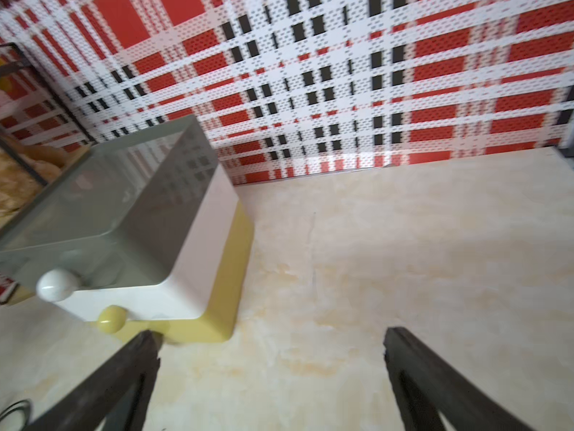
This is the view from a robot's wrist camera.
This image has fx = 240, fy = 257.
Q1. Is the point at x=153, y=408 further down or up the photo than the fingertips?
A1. In the photo, the point at x=153, y=408 appears further down.

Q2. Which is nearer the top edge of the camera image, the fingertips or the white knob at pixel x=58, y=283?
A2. The white knob at pixel x=58, y=283 is closer to the top edge than the fingertips.

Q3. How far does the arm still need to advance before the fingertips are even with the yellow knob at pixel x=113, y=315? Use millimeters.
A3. 130 mm more.

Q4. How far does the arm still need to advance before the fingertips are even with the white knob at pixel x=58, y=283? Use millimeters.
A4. 110 mm more.

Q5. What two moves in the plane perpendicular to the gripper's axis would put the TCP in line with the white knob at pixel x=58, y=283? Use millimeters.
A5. The sideways and vertical offset from the gripper's axis to the white knob at pixel x=58, y=283 is 199 mm to the left and 71 mm down.

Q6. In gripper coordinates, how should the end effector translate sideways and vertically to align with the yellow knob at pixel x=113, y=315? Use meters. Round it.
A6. It's 0.18 m to the left and 0.13 m down.

